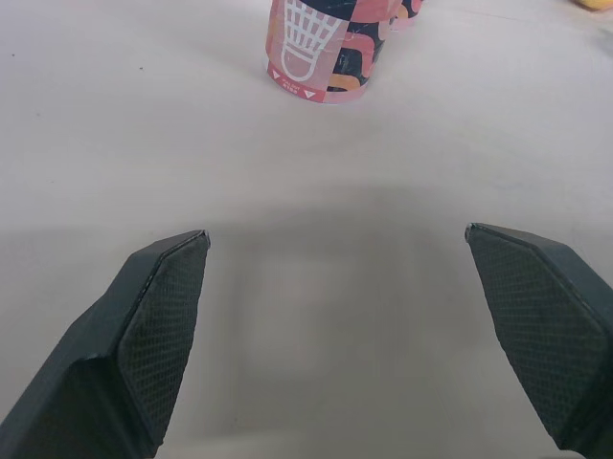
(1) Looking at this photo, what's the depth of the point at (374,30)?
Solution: 17.9 cm
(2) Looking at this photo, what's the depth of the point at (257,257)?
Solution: 13.8 cm
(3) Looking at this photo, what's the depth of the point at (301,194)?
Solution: 16.5 cm
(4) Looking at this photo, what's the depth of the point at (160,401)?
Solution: 6.9 cm
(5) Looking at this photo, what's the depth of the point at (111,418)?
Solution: 5.9 cm
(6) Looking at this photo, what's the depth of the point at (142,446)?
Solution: 6.4 cm
